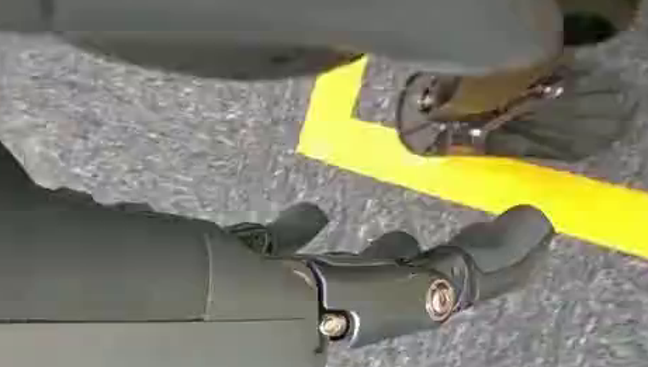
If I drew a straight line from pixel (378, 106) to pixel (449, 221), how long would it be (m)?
0.158 meters
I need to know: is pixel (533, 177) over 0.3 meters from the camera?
Yes
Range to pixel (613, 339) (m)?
0.564 meters
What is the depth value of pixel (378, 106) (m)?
0.705 meters
